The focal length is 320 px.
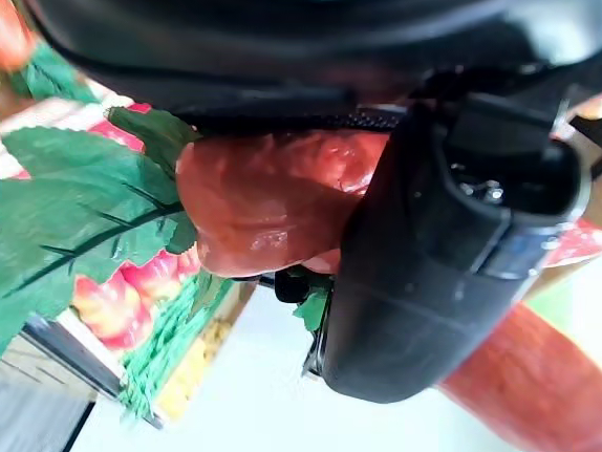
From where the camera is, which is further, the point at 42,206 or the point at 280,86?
the point at 42,206

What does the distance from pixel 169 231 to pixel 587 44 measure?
10.1cm

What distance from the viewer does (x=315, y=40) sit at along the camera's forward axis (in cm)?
4.6

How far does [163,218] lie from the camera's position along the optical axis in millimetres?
95

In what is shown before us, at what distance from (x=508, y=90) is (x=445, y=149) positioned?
13 millimetres

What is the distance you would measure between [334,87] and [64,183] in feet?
0.267

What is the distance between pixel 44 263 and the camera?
87mm

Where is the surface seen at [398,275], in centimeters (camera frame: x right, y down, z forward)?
(1.9, 1.0, 6.2)

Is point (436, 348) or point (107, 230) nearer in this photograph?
point (436, 348)

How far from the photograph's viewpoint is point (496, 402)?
0.293 ft

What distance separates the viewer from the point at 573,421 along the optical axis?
8.1 cm

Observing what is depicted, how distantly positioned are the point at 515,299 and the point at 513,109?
0.117 feet

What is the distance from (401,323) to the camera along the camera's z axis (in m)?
0.067

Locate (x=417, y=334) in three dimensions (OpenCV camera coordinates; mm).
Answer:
(25, 24, 67)

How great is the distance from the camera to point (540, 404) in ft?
0.275

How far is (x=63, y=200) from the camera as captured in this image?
9.1cm

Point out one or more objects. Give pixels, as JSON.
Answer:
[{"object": "carrots", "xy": [267, 200]}]
